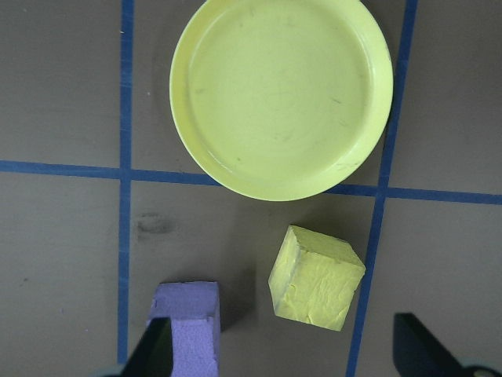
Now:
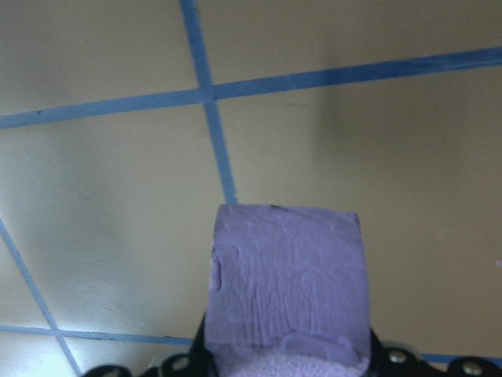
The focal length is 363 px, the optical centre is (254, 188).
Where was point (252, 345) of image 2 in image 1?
out of view
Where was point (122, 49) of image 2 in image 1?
out of view
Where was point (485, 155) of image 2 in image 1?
[43, 230]
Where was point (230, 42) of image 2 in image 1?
out of view
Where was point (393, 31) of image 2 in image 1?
out of view
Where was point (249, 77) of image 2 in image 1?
out of view
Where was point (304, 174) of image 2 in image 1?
out of view
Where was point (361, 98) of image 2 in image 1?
out of view
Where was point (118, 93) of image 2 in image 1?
out of view
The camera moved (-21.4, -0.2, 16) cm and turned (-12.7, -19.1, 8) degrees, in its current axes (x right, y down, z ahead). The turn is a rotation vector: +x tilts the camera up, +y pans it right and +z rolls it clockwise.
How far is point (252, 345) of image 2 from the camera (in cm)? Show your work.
Same point in image 1: out of view, so can't triangulate
Depth ≈ 11.4 cm
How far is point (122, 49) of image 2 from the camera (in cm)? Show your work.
Same point in image 1: out of view, so can't triangulate
Depth ≈ 24.3 cm
